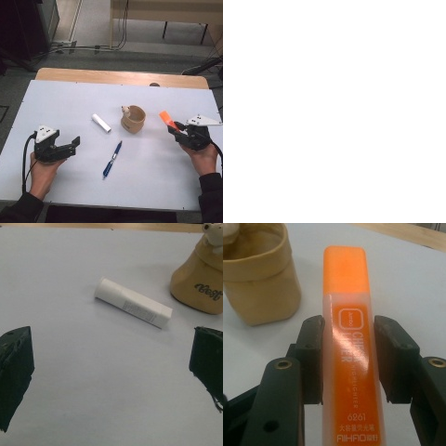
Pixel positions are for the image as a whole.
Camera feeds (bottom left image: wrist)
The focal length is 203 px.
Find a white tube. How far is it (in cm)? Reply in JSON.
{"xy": [134, 303], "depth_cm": 22.6}
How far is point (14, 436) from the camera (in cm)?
13.7
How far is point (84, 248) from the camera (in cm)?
32.3
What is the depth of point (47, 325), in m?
0.205
